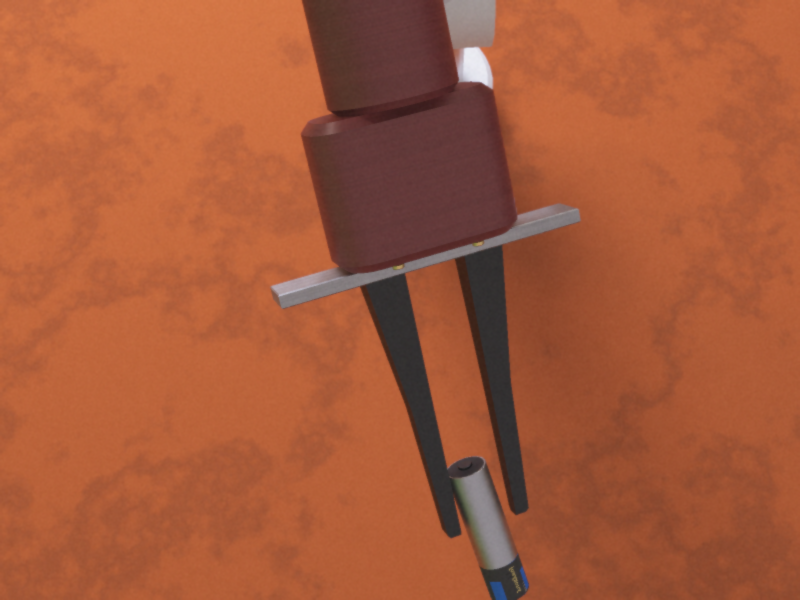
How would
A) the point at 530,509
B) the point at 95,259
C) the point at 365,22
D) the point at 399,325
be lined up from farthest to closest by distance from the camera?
1. the point at 95,259
2. the point at 530,509
3. the point at 399,325
4. the point at 365,22

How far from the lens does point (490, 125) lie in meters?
0.43

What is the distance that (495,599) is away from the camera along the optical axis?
0.49 metres

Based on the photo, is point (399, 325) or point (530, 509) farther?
point (530, 509)

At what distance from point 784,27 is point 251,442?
547mm

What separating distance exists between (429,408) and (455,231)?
78 millimetres

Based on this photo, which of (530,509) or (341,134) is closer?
(341,134)

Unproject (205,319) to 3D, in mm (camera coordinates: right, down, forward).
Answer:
(-143, 14, 807)

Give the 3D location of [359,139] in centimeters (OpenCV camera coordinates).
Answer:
(-1.5, -6.0, 41.0)

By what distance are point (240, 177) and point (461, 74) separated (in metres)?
0.19

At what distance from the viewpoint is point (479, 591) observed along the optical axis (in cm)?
72.6

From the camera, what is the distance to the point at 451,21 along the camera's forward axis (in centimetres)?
72.2

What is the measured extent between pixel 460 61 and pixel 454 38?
0.07 meters

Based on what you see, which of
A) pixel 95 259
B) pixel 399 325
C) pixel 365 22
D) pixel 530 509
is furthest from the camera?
pixel 95 259

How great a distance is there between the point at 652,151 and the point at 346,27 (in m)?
0.51

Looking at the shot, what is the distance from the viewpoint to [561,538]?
73.9cm

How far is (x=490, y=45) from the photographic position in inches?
29.49

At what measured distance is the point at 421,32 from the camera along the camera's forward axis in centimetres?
40.3

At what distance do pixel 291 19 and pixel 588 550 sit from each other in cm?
48.9

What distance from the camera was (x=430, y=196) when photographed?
42.3 cm

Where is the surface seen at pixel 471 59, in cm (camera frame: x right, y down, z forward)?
(5.5, -18.7, 85.4)

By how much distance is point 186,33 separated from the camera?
35.86 inches
